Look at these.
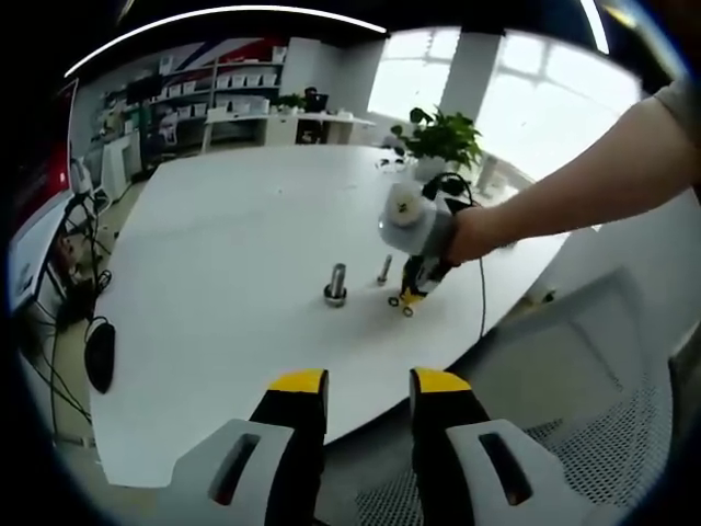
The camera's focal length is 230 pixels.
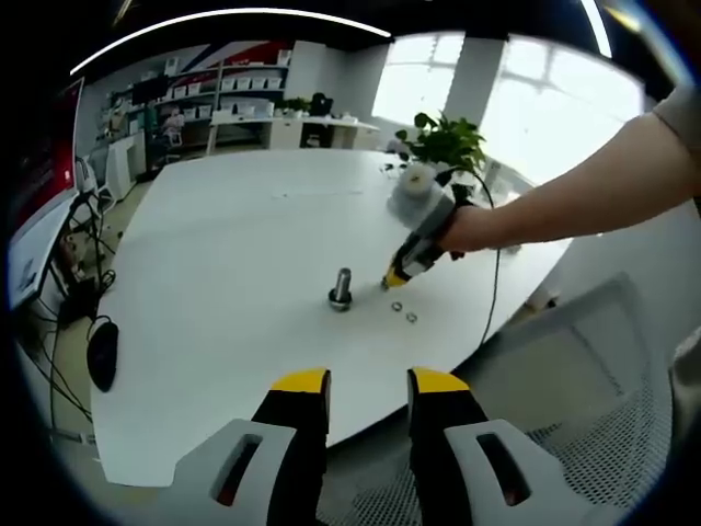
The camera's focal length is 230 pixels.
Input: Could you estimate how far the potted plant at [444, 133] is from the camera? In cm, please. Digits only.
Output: 85.1
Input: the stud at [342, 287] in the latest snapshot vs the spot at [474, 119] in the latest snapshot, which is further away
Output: spot at [474, 119] in the latest snapshot
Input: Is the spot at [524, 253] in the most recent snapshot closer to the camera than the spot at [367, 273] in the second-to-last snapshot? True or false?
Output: false
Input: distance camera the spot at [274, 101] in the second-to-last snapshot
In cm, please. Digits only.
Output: 259.8
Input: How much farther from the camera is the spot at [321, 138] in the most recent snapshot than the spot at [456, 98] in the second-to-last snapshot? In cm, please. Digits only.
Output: 103.2
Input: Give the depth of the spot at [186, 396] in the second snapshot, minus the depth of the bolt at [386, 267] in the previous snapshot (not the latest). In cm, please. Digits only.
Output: -21.1
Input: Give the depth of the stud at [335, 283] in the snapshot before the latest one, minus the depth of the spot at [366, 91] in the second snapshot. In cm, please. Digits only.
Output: -348.2
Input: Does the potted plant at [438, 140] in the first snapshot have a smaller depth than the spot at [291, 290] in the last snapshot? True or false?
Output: false
